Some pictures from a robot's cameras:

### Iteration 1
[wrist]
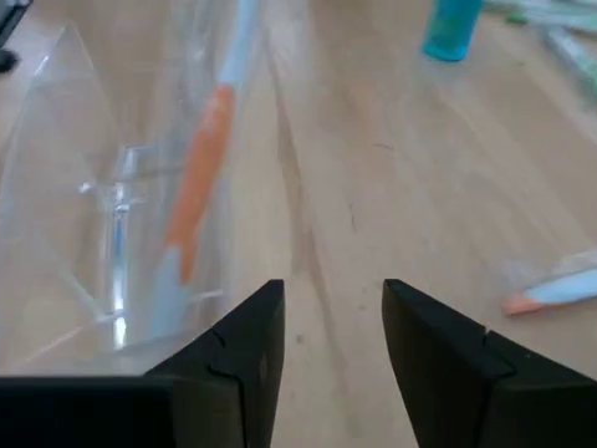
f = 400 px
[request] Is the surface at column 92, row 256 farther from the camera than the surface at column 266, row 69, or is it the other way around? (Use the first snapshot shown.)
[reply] The surface at column 266, row 69

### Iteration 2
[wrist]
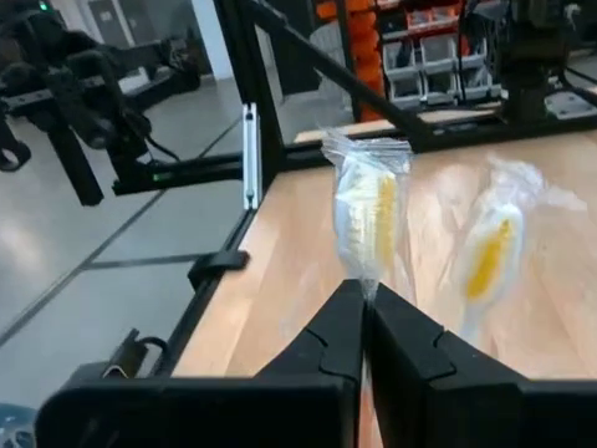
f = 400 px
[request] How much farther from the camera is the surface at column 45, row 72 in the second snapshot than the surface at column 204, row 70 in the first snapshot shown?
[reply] 6.3 inches

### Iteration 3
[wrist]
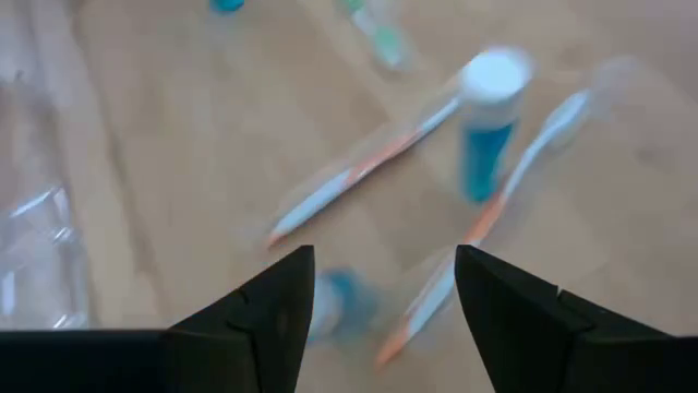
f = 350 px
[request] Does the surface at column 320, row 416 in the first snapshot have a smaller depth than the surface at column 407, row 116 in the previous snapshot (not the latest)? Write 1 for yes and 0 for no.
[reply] 1
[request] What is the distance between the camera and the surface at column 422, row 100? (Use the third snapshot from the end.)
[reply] 11.2 inches
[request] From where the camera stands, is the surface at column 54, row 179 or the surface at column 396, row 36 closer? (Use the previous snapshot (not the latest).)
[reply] The surface at column 396, row 36
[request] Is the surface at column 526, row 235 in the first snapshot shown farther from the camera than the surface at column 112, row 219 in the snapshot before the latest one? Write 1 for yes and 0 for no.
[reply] 0
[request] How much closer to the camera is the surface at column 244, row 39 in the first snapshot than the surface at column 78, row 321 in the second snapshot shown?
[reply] 60.1 inches
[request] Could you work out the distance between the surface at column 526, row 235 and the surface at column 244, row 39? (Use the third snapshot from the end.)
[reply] 10.6 inches
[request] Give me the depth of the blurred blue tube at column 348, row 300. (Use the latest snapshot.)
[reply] 7.8 inches
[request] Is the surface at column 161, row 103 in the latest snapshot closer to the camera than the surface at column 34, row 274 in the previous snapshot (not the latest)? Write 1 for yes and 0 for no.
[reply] 1
